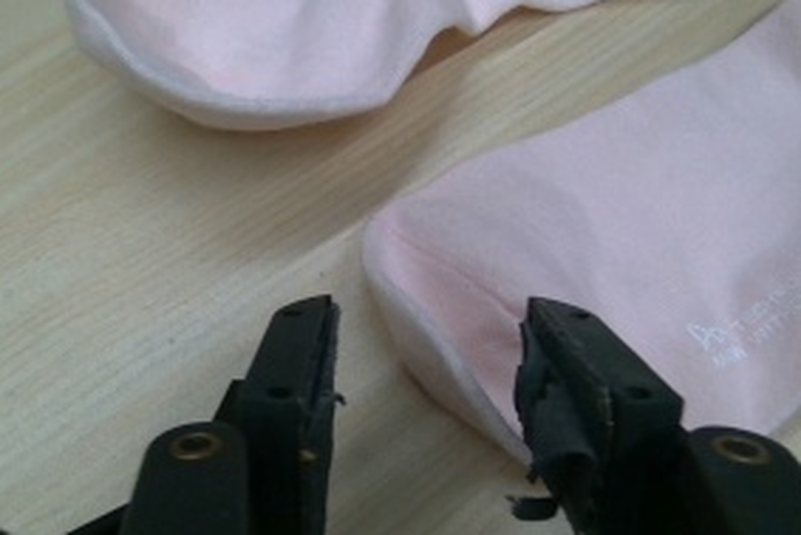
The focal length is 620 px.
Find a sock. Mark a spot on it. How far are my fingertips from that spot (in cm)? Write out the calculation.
Where the fingertips would meet: at (429, 358), depth ≈ 11.4 cm
Sock: at (740, 210), depth ≈ 13.8 cm
Forward = object depth − fingertip depth = 13.8 − 11.4 = 2.4 cm
Right of the fingertips ≈ 7.2 cm
Down from the fingertips ≈ -3.2 cm
Straight-line distance = √(forward² + right² + down²) = √(2.4² + 7.2² + (-3.2)²) = 8.2 cm
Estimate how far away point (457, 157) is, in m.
0.144
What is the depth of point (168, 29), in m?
0.153
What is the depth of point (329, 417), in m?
0.093
